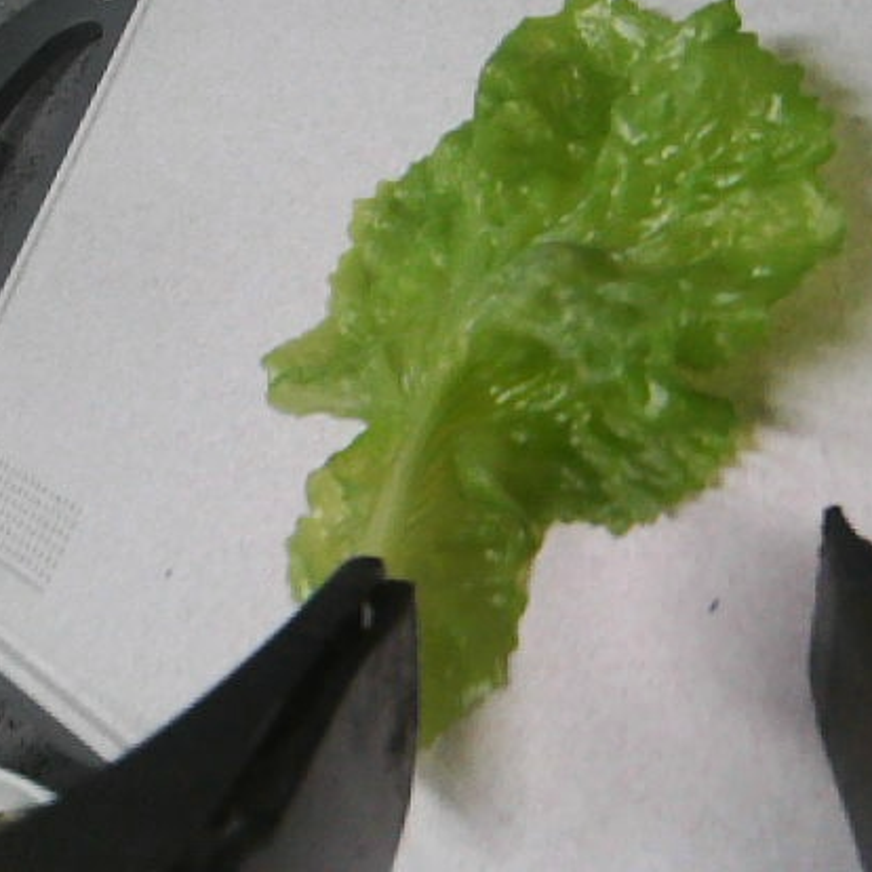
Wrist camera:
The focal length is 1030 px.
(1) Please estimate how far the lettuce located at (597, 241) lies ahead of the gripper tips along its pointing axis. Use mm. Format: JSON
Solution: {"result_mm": 90}
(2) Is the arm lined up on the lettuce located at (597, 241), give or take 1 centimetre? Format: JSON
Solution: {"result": false}
